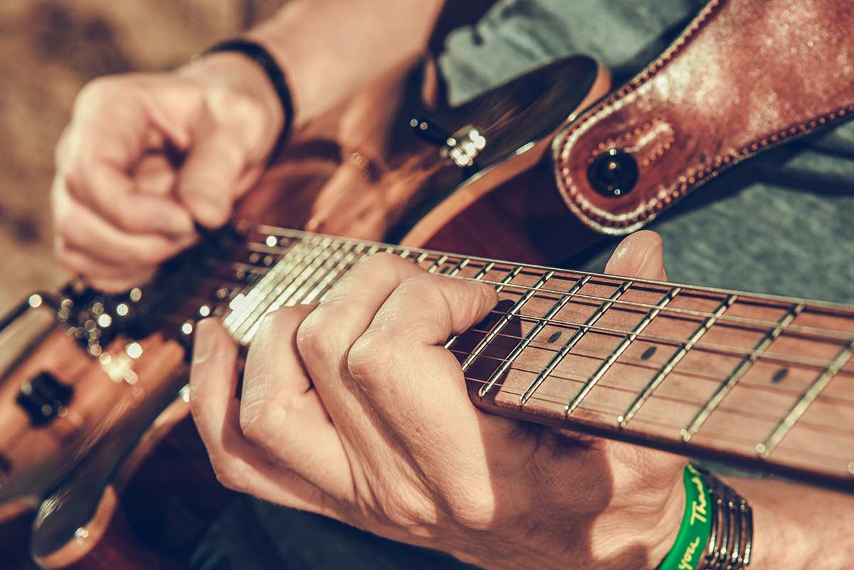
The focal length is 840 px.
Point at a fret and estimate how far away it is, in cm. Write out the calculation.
Pixel: (739, 373)
Edges: (683, 440), (801, 303)
Size in pixels = sqrt((801 - 683)^2 + (440 - 303)^2) = 181 px
Physical size: about 4.6 cm
Distance = focal length * physical size / size in pixels = 840 * 4.6 / 181 = 21.3 cm
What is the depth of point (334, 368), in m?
0.257
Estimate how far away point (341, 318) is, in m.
0.254
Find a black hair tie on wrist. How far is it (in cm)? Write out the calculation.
Pixel: (270, 74)
Edges: (239, 38), (290, 136)
Size in pixels = sqrt((290 - 239)^2 + (136 - 38)^2) = 110 px
Physical size: about 6.5 cm
Distance = focal length * physical size / size in pixels = 840 * 6.5 / 110 = 49.6 cm
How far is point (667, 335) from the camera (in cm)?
22.8
